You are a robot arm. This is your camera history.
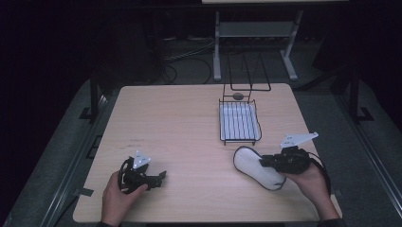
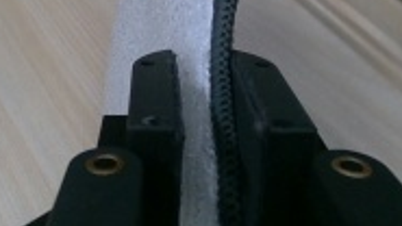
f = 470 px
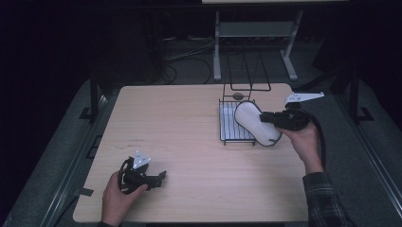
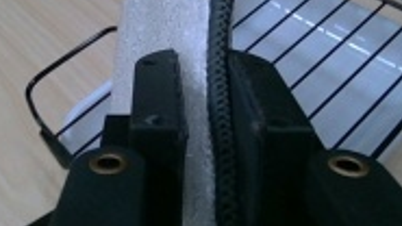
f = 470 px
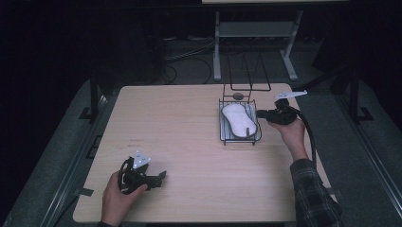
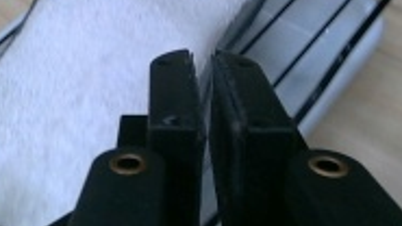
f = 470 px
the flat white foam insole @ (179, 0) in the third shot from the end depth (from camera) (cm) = 12.6
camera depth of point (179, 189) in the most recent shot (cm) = 7.9
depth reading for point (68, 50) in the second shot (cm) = 21.1
